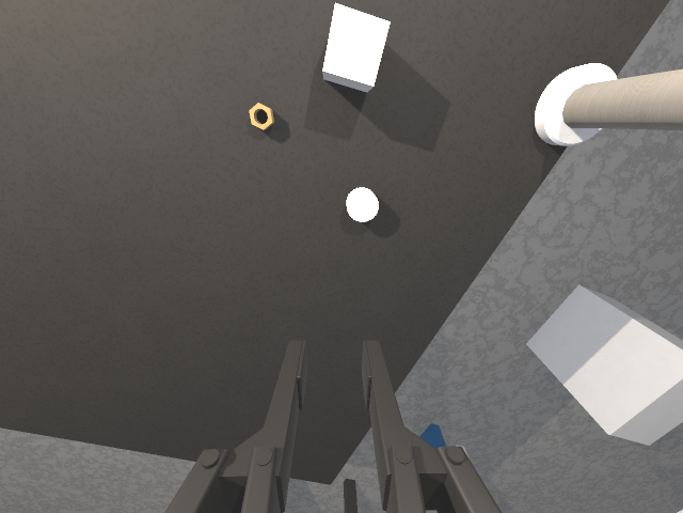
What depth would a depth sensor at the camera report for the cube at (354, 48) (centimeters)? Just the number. 27.0
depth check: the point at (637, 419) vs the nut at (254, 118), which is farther point at (637, 419)
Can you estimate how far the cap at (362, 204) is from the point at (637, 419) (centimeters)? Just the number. 162.5
